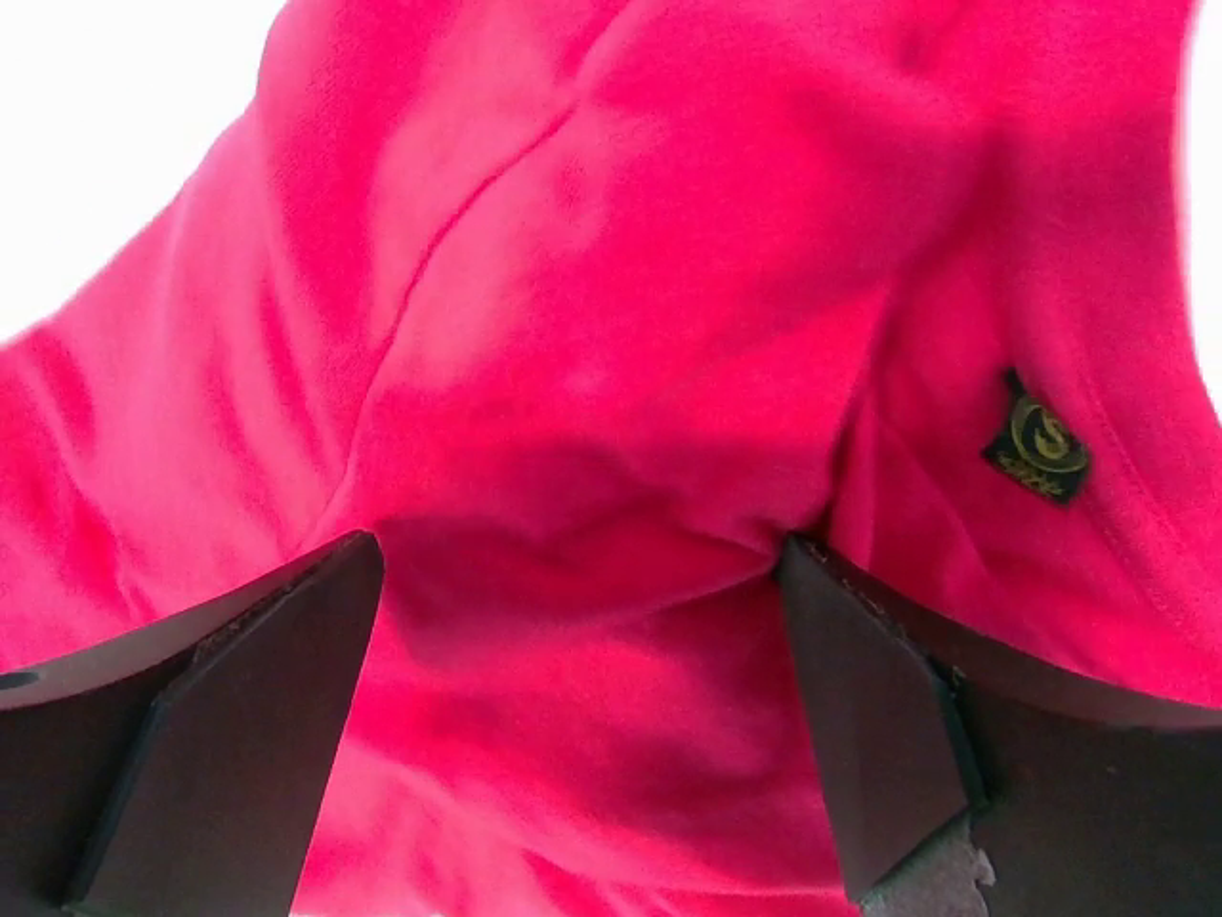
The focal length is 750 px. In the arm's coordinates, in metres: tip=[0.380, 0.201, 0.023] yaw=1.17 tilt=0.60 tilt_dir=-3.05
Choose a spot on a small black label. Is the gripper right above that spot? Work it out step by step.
Small black label: at (1039, 444)
Where the gripper would land: (580, 553)
Error right in the picture ≈ 0.079 m
Error up in the picture ≈ 0.029 m
Picture right, in the arm's axes = (cos(yaw), sin(yaw)) = (cos(1.17), sin(1.17)) = (0.390, 0.921)
Picture up, in the arm's axes = (-sin(yaw), cos(yaw)) = (-0.921, 0.390)
Move = error right · picture right + error up · picture up = 0.079 · (0.390, 0.921) + 0.029 · (-0.921, 0.390) = (0.004, 0.084) m
Goal = tip + move = (0.380, 0.201) + (0.004, 0.084) = (0.384, 0.285) m
Distance to move = √(0.004² + 0.084²) = 0.084 m
Lined up (within 0.02 m)? 0.084 ≥ 0.02, so no
